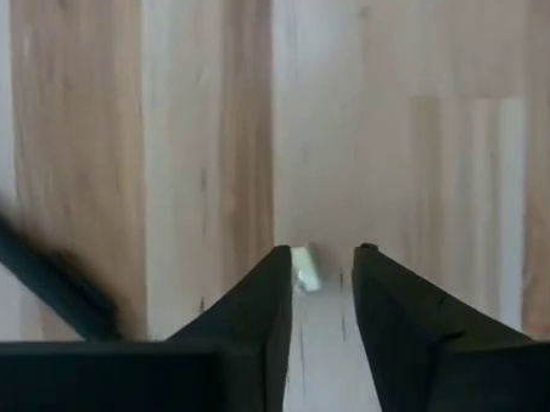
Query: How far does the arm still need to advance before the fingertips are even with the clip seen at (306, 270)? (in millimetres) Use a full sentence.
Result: The clip seen at (306, 270) lies ahead of the gripper tips, along the gripper axis, by 21 millimetres.
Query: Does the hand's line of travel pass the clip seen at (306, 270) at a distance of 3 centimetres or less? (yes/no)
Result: yes
